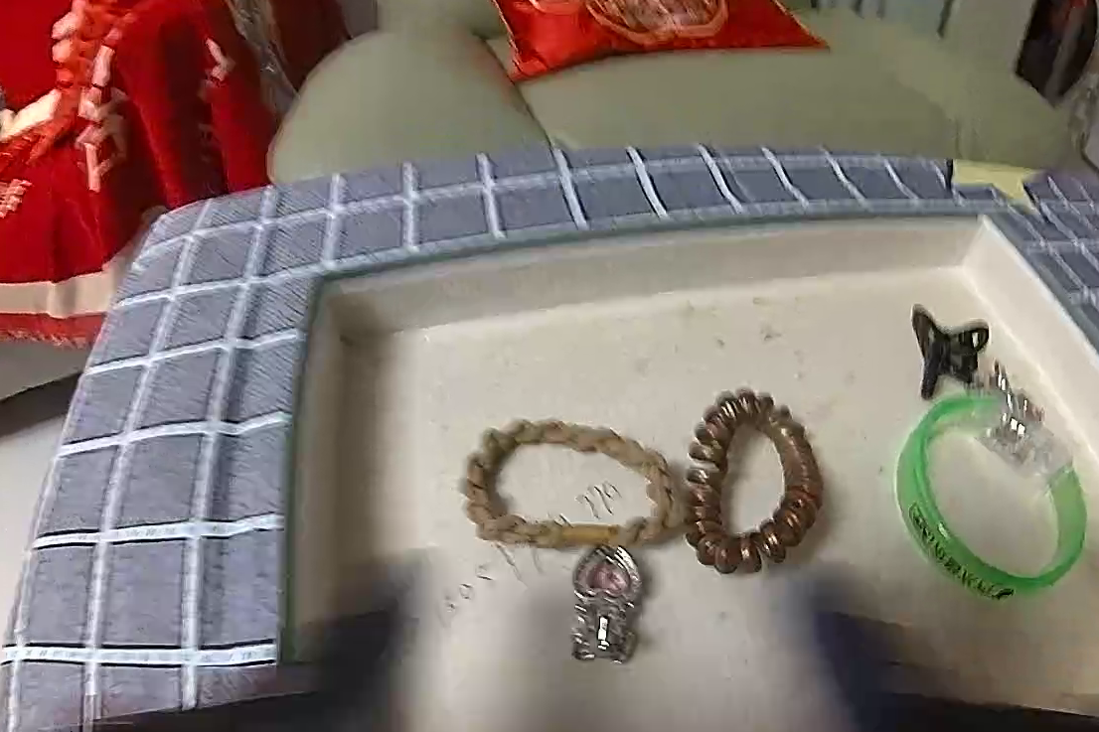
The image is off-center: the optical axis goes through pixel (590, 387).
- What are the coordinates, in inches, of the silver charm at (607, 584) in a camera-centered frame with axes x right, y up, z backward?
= (0.1, -1.9, -6.1)
